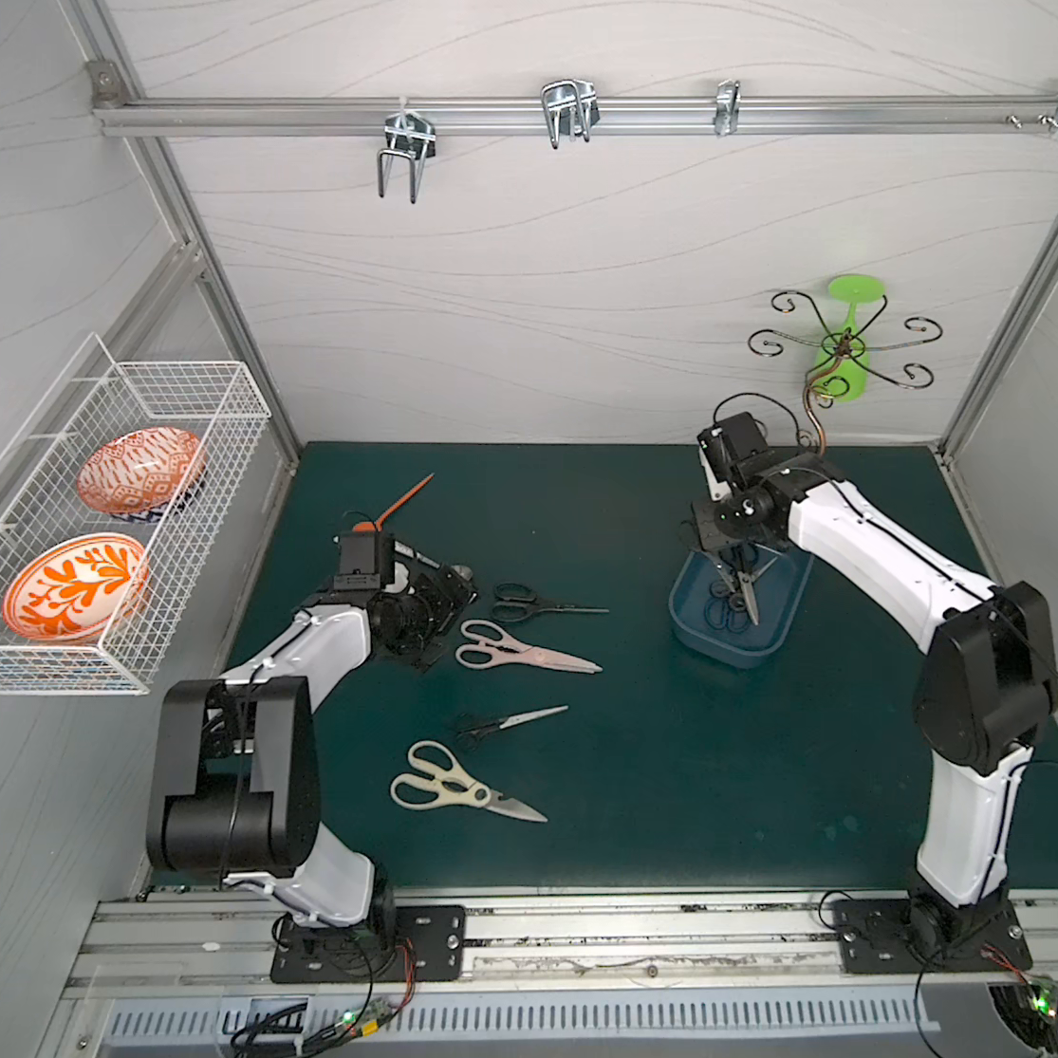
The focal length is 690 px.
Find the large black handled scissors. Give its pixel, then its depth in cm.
(514, 603), 103.0 cm
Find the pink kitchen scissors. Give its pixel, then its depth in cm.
(485, 645), 98.4 cm
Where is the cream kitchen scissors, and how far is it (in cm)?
(440, 778), 86.2 cm
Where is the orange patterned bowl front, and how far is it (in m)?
(77, 588), 0.646 m
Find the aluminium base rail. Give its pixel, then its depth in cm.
(131, 943), 76.3 cm
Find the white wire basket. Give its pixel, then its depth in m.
(79, 564), 0.648 m
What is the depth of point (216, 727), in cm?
50.1
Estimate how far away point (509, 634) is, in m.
0.994
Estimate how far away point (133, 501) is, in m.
0.723
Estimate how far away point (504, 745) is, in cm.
89.8
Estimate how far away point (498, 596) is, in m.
1.039
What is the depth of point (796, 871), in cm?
80.0
